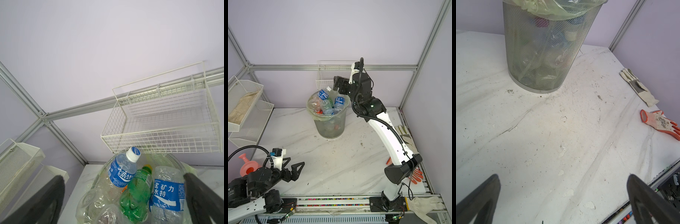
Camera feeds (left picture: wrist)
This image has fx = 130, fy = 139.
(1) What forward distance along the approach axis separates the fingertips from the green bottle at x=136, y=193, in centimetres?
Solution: about 10.9 cm
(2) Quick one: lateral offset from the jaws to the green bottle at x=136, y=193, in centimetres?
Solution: 3.3 cm to the right
